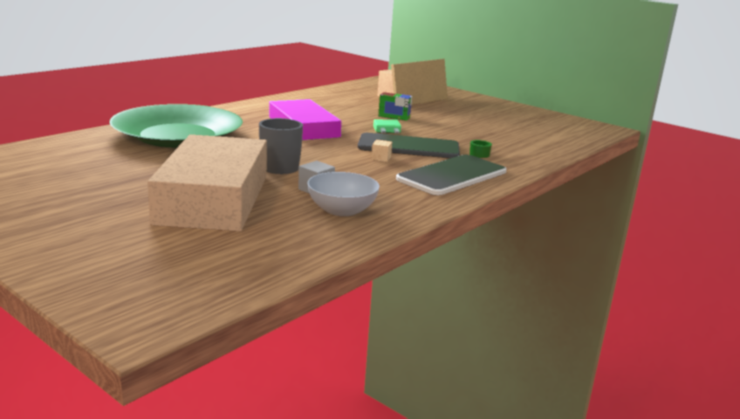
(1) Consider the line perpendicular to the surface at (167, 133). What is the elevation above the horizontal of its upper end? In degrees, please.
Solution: 90°
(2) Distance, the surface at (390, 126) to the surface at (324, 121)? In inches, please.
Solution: 4.7 inches
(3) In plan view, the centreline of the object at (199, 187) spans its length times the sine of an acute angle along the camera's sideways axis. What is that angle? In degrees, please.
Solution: 0°
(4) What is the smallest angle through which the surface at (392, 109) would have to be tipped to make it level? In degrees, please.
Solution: 90°
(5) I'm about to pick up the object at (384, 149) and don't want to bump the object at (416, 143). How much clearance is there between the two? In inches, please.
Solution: 0.6 inches
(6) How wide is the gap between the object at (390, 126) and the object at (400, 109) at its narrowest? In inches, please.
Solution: 1.9 inches
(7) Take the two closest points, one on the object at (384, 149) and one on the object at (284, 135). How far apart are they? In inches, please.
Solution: 4.3 inches
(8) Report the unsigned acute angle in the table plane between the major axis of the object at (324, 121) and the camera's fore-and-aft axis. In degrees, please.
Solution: 27°
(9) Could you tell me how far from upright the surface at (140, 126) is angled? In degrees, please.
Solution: 67°
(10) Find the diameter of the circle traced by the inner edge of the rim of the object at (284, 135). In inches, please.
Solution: 2.0 inches
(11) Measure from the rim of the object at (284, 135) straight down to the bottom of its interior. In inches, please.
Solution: 2.3 inches
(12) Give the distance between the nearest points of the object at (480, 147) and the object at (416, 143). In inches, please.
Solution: 0.6 inches
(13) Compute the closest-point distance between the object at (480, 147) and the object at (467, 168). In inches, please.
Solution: 0.7 inches
